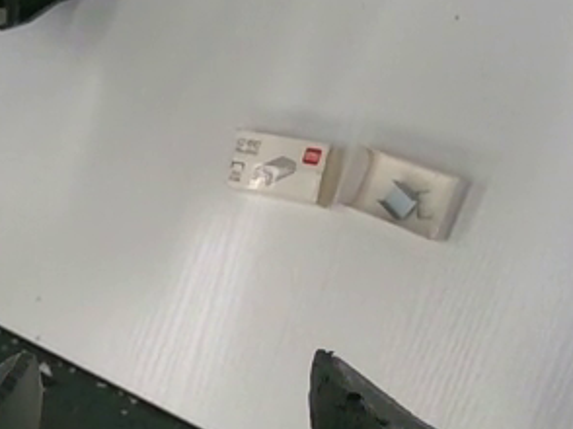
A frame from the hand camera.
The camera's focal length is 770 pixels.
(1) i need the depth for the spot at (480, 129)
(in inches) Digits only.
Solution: 14.5
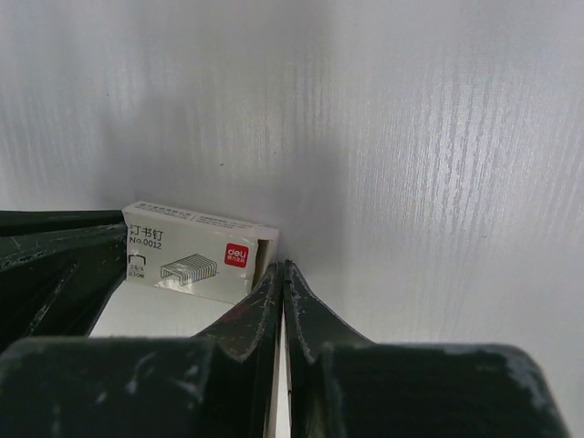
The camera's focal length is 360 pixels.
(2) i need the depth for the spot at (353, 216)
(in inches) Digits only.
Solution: 5.5
